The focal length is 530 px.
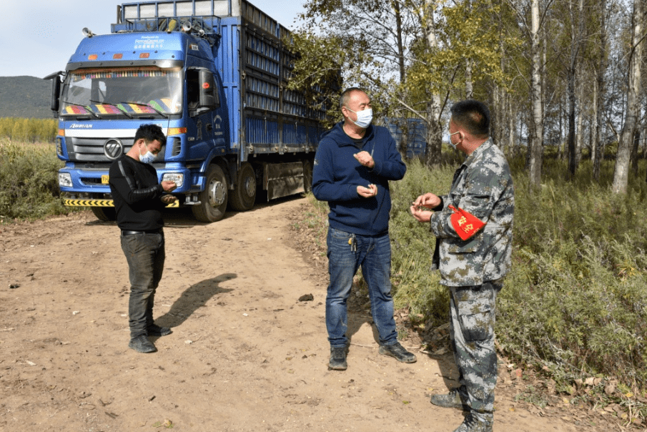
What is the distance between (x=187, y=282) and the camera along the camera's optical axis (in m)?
6.83

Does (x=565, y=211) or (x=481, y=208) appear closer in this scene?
(x=481, y=208)

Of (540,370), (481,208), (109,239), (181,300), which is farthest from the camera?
(109,239)

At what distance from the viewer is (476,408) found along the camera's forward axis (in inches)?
128

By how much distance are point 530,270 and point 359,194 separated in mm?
2409

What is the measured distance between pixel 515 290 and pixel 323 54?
1251 centimetres

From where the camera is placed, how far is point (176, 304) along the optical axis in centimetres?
601

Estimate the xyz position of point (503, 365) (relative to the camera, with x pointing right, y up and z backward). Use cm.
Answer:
(150, -124, -447)

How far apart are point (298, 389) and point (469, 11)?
1285cm

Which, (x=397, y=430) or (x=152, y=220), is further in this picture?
(x=152, y=220)

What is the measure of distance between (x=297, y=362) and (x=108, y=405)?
4.94ft

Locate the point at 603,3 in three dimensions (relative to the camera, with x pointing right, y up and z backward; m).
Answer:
(8.22, 6.23, -15.72)

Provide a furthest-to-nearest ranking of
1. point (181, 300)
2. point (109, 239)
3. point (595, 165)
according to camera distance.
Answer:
point (595, 165)
point (109, 239)
point (181, 300)

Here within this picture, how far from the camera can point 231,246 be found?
29.1 ft

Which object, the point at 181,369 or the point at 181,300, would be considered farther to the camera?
the point at 181,300

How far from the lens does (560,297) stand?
4.37 meters

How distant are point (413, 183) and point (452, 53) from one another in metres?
5.07

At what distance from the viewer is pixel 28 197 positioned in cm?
1146

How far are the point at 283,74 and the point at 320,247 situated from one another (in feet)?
23.1

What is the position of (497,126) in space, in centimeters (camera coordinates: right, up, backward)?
(869, 444, -2668)

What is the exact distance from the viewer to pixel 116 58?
9626 mm

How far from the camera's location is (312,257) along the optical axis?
8.40 meters

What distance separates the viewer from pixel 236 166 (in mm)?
11970
